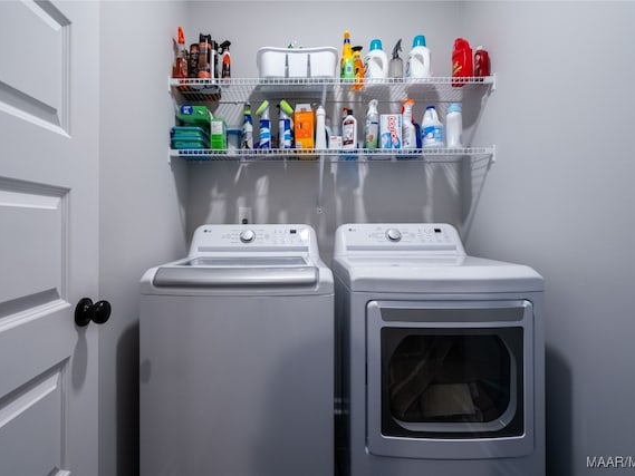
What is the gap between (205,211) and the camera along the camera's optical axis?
177 centimetres

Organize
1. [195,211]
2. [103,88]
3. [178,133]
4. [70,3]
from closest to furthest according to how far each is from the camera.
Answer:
[70,3] → [103,88] → [178,133] → [195,211]

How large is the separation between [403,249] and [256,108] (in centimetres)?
119

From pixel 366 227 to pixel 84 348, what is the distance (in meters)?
1.27

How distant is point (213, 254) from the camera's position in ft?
4.81

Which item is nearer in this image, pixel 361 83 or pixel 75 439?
pixel 75 439

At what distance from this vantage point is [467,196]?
182cm

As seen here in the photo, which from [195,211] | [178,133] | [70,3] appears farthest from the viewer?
[195,211]

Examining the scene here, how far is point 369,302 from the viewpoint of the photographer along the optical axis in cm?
101

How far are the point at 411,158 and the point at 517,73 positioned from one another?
1.94ft

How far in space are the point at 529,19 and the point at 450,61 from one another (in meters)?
0.59

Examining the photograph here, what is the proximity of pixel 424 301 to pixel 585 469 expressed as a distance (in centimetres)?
82

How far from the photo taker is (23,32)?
58 centimetres

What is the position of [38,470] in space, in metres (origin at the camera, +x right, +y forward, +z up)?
(-0.63, 0.63, -0.53)

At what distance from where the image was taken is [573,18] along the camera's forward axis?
109 cm

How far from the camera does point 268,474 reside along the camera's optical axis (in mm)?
989

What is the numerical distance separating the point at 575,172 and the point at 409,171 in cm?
85

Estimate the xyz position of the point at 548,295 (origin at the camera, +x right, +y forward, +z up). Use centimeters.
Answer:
(91, 121, -23)

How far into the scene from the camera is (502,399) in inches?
42.0

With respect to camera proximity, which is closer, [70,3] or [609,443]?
[70,3]

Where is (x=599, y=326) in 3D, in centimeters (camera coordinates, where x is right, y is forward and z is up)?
(93, 102, -29)

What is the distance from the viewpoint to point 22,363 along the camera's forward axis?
1.88ft

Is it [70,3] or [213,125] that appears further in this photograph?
[213,125]
